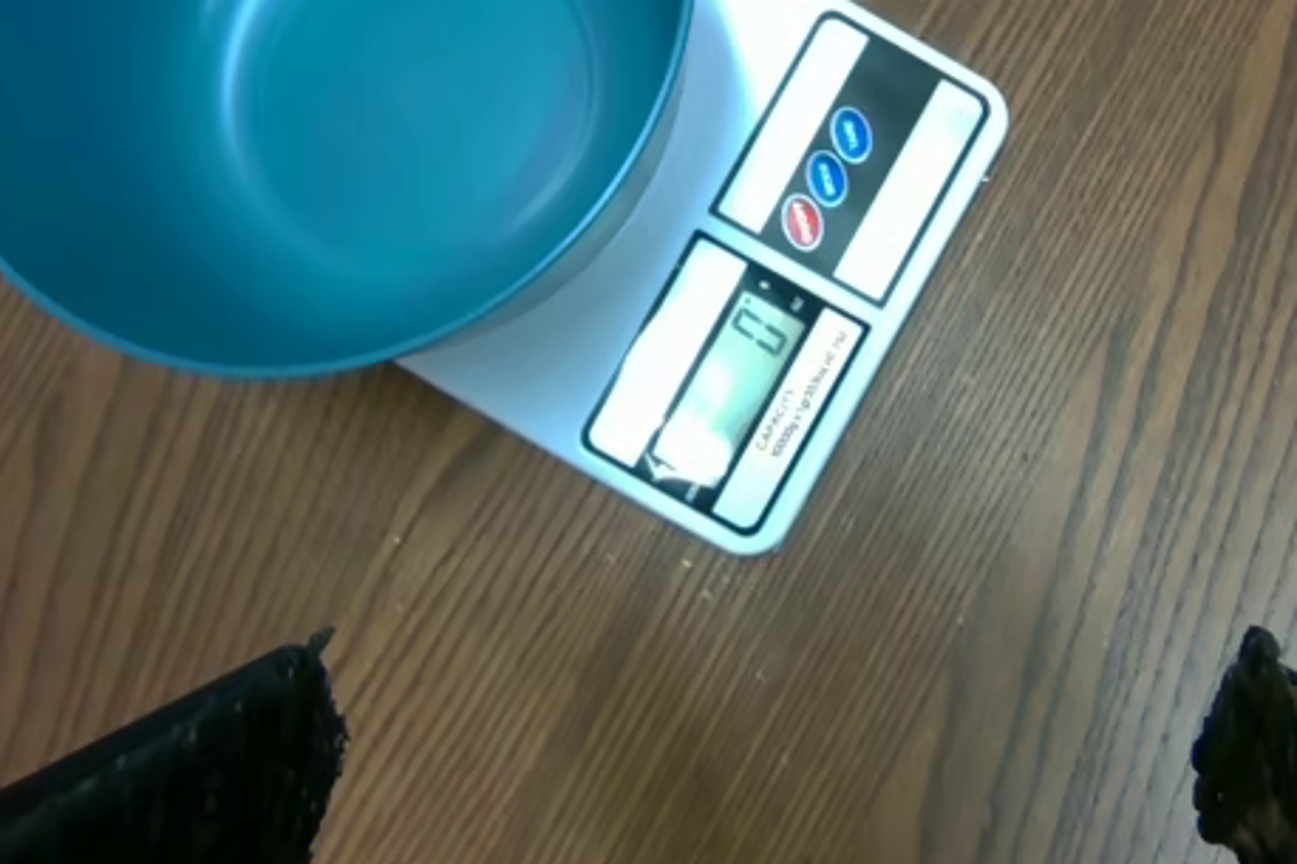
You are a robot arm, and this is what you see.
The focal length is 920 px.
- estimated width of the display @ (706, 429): 0.020 meters
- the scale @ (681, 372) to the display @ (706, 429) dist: 0.017 meters
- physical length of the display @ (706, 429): 0.055 meters
